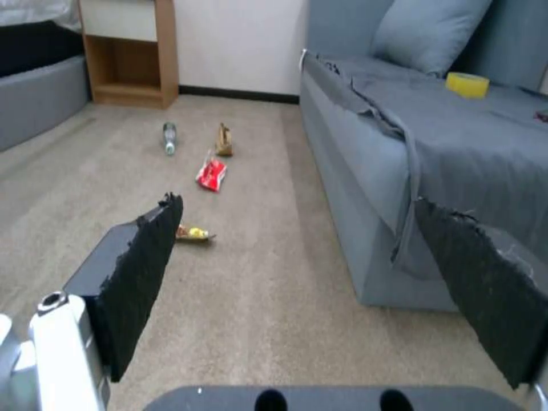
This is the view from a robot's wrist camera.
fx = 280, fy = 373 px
1. What's the extra depth of the point at (x=27, y=181) beyond the yellow-brown snack wrapper at pixel (x=192, y=232) (centimetres)?
14.7cm farther.
2. I need the actual distance from the brown paper bag at pixel (x=224, y=140) to the yellow-brown snack wrapper at pixel (x=192, y=232), not the on-screen one. Use centimetres.
My estimate is 52.9cm.
3. Straight-line distance, the red-and-white wrapper at pixel (x=211, y=173) to the point at (x=27, y=181) (centimetres)?
About 59.5cm.
4. How far is the point at (x=150, y=112) from the point at (x=480, y=41) (centimetres)?
I'd say 160.0cm.
5. Next, the distance between the point at (x=301, y=31) and the point at (x=10, y=222). Use centimetres.
Estimated: 162.7cm.
6. I want to know how far the brown paper bag at pixel (x=224, y=140) is from the camera. Use centimetres.
Around 121.6cm.
7. Which is closer to where the photo was taken from, the point at (x=10, y=222) or the red-and-white wrapper at pixel (x=211, y=173)?
The point at (x=10, y=222) is in front.
